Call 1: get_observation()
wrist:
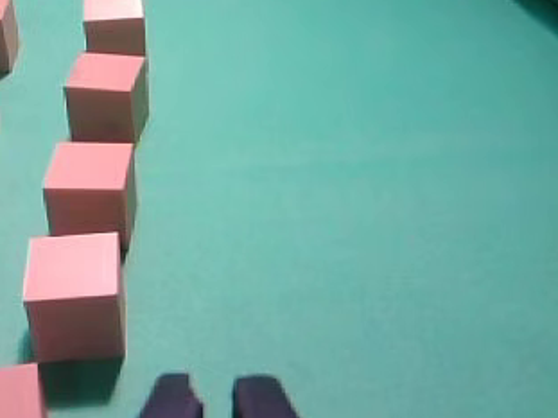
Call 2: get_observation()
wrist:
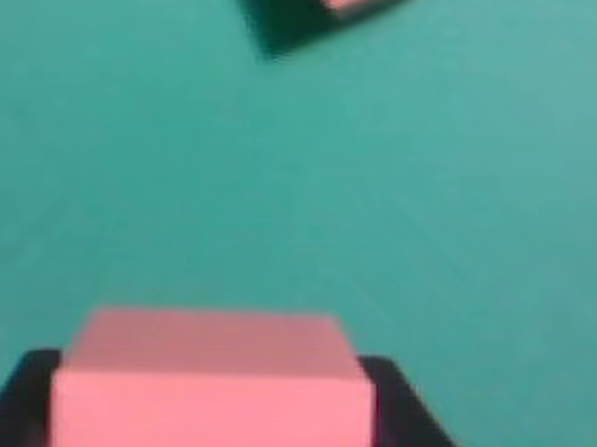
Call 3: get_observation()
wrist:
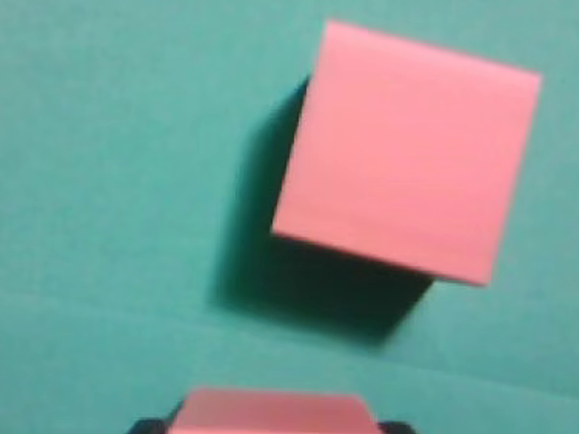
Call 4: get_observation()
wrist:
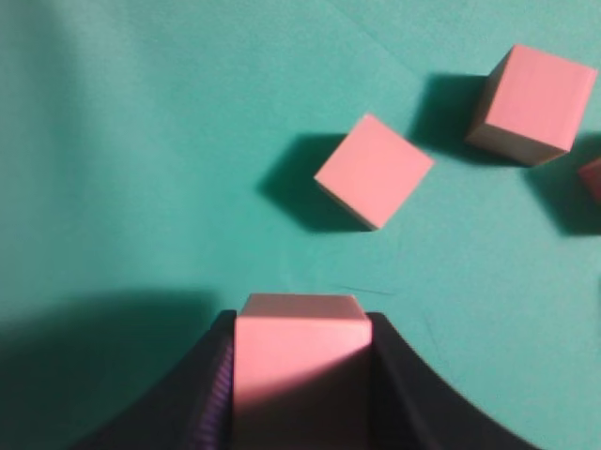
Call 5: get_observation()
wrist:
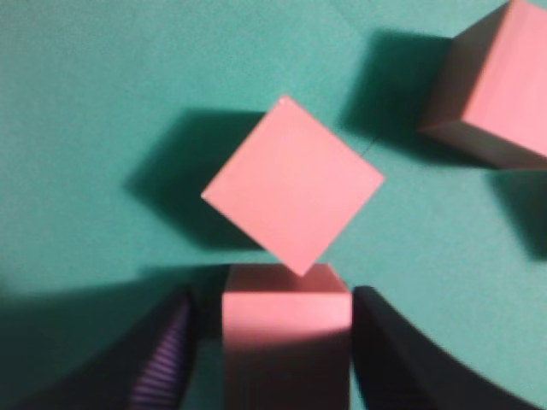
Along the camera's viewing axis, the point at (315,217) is 0.098 m out.
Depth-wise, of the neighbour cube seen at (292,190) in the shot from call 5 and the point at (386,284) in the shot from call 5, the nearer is the neighbour cube seen at (292,190) in the shot from call 5.
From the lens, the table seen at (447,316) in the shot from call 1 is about 0.313 m away.
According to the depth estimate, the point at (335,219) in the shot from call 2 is 0.261 m from the camera.
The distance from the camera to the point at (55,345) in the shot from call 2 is 0.271 m.
